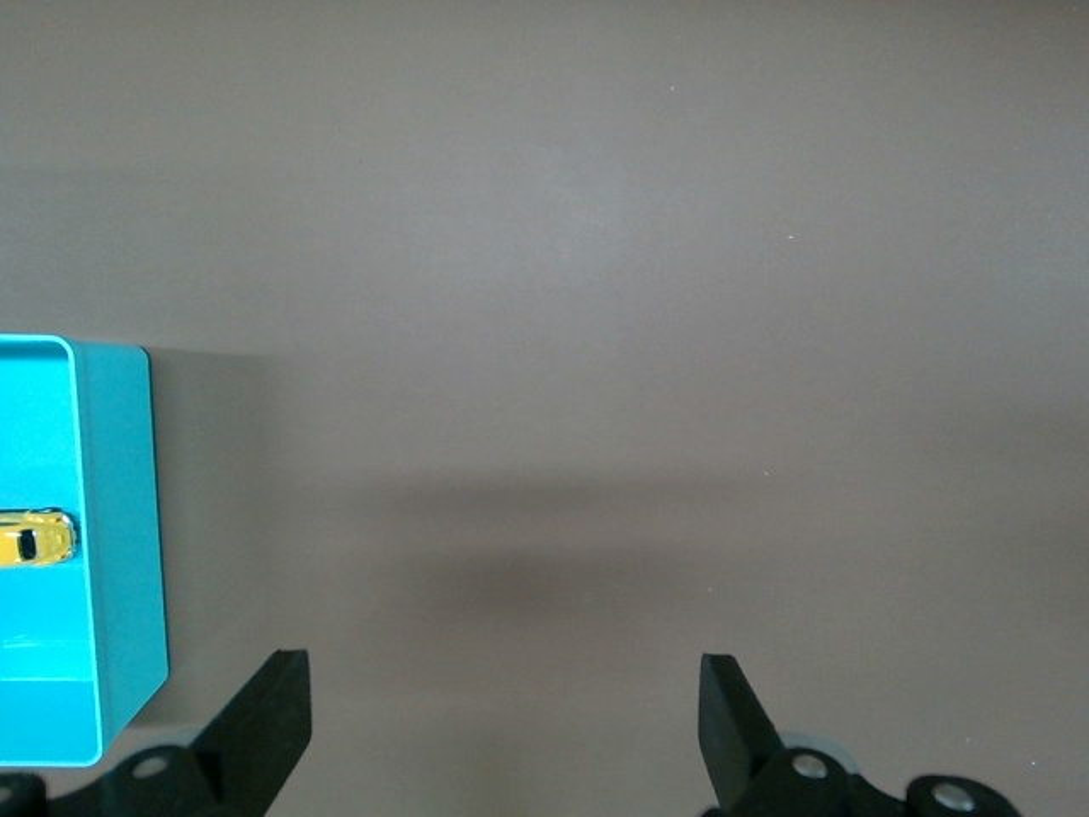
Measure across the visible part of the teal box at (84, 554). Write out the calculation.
True size ≈ 32.2 cm
Opposite edges: (84, 342), (84, 765)
Apparent size = 765 - 342 = 423 px
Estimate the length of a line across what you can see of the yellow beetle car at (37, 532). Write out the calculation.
True size ≈ 4.7 cm
Opposite edges: (36, 509), (39, 565)
Apparent size = √((39 - 36)² + (565 - 509)²) = 56 px
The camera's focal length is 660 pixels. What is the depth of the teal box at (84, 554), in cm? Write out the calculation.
Distance = focal length · true size / apparent size = 660 · 32.2 / 423 = 50.2 cm
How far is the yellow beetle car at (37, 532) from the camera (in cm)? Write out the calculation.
Distance = focal length · true size / apparent size = 660 · 4.7 / 56 = 55.4 cm
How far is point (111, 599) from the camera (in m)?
0.503
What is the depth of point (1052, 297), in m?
0.532
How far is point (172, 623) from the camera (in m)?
0.584
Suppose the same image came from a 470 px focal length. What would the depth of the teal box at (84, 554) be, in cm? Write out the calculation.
Distance = focal length · true size / apparent size = 470 · 32.2 / 423 = 35.8 cm
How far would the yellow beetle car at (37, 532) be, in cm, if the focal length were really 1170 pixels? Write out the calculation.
Distance = focal length · true size / apparent size = 1170 · 4.7 / 56 = 98.2 cm
